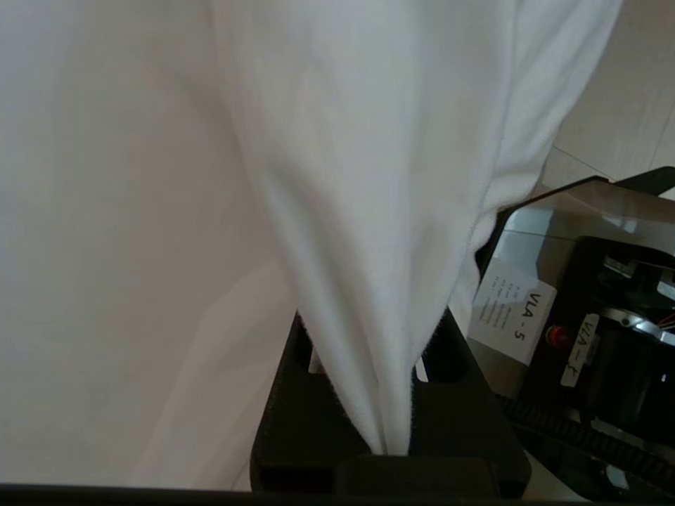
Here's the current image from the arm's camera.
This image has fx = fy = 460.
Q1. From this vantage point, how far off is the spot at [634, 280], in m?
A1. around 0.58m

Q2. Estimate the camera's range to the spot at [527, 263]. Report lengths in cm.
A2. around 55cm

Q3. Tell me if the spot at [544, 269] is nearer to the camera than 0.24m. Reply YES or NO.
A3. NO

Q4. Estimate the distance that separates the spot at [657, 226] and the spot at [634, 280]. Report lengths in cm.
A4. around 8cm

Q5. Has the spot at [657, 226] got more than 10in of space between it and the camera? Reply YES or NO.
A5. YES

